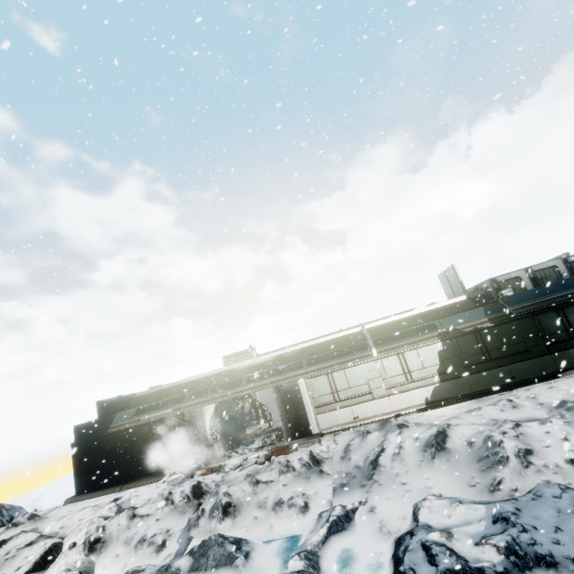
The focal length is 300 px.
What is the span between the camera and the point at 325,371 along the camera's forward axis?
601 inches

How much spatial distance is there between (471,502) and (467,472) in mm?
1114

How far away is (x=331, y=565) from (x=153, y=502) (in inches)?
314

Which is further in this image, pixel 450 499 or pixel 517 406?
pixel 517 406

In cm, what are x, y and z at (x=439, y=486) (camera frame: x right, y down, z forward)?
(443, 581, 860)

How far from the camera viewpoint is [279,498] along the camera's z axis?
10141 millimetres

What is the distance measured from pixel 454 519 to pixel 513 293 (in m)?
11.4

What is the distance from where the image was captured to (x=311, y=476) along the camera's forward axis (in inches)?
434

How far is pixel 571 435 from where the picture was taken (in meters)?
8.40

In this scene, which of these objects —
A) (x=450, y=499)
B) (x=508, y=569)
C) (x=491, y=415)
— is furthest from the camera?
(x=491, y=415)

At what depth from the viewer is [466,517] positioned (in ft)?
23.5

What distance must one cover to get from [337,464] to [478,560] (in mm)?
6454

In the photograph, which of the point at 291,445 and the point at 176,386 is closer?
the point at 291,445

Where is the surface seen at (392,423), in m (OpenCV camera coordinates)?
(4.27, 5.56, 12.04)

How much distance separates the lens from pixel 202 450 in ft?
50.5

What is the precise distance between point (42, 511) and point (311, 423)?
15.3 m

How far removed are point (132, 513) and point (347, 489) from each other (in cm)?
823

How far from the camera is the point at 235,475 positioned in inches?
518

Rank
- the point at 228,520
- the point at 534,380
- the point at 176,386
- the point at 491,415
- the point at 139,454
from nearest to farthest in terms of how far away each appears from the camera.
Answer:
the point at 228,520
the point at 491,415
the point at 534,380
the point at 139,454
the point at 176,386

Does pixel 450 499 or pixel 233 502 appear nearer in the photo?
pixel 450 499

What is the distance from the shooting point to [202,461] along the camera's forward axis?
1496cm

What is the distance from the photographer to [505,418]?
422 inches

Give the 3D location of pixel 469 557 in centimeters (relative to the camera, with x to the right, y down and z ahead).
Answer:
(359, 534, 582)
